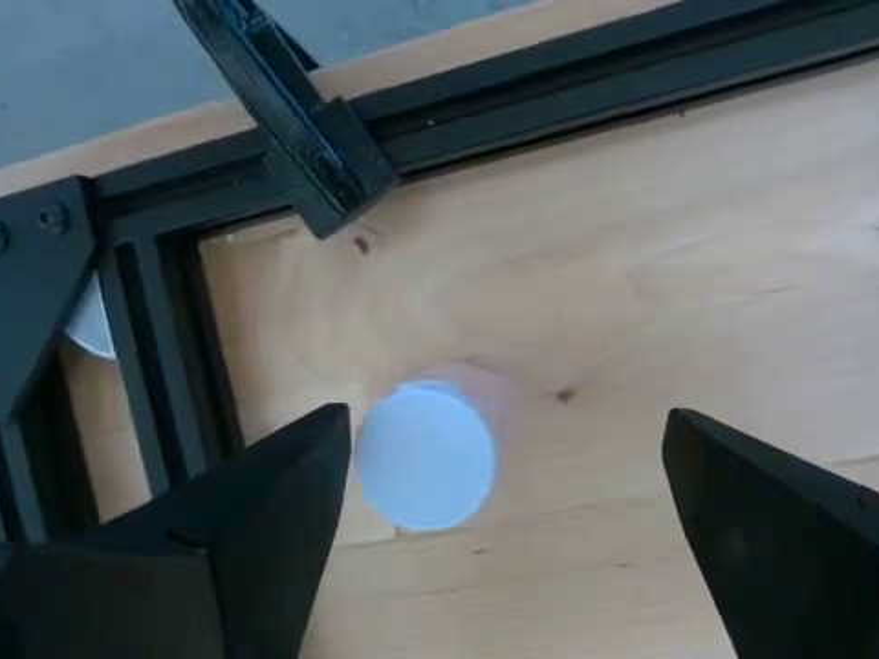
Which side of the white cap located at x=427, y=442, left or right from the camera's view, can a gripper come in from sideways with no risk of bumping the black frame rail located at x=0, y=259?
right

Told to pick the object farther left in the photo, which should the robot choose: the black frame rail located at x=0, y=259 or the white cap located at x=427, y=442?
the black frame rail

Measuring distance in pixels from the image's bottom edge, which of the white cap located at x=427, y=442 or the black frame rail located at x=0, y=259 is farther?
the black frame rail

A shout from the camera bounces off each object. Which of the black frame rail located at x=0, y=259 or the white cap located at x=427, y=442 sends its echo back quicker?
the white cap

